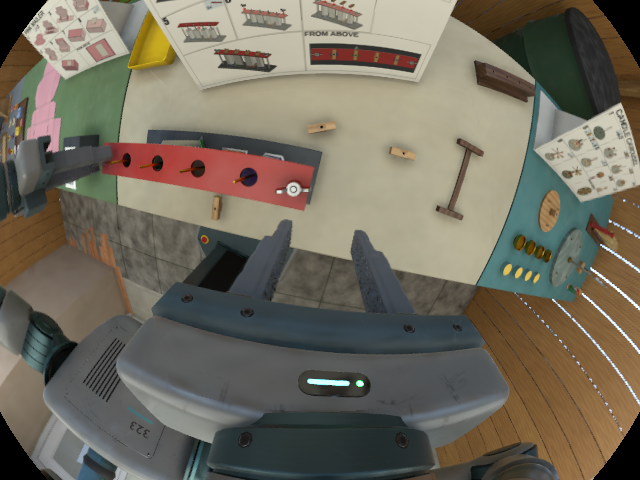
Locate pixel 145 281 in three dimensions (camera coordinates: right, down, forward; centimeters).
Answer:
(-155.5, 37.0, 149.3)

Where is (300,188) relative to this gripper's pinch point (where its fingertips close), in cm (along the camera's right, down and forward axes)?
(-2.4, -5.4, 3.1)

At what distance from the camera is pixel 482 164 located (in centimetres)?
36.9

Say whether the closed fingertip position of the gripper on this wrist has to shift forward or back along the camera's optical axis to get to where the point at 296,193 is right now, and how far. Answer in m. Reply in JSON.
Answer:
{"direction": "forward", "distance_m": 0.037}

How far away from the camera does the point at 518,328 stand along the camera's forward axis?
961mm

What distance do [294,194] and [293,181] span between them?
15 mm

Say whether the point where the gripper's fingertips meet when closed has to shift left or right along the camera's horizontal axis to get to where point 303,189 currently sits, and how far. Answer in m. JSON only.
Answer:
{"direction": "left", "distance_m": 0.020}

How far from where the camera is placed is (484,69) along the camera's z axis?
10.11 inches

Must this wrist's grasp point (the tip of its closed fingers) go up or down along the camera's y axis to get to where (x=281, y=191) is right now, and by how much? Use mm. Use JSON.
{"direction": "up", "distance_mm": 50}

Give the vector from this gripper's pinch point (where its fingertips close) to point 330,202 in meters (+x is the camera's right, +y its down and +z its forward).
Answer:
(0.018, -0.068, 0.202)

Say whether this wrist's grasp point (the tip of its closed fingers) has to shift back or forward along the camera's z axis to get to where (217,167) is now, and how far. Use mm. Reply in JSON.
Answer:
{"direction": "forward", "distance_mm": 40}

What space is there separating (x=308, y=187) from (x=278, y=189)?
34mm

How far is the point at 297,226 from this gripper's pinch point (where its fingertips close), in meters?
0.227

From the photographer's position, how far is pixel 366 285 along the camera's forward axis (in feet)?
0.457

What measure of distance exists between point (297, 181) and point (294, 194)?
0.016 metres

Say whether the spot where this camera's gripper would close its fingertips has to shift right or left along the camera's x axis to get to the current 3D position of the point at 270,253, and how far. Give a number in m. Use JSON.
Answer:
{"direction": "left", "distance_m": 0.033}

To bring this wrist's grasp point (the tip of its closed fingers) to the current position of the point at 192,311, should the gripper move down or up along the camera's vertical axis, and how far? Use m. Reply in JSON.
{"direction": "down", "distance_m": 0.028}

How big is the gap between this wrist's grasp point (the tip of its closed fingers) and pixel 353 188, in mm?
221

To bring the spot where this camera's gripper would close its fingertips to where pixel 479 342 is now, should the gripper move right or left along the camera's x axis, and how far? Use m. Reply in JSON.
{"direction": "right", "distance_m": 0.061}

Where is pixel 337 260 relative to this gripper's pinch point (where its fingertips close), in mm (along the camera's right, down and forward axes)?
(109, 134, 1175)
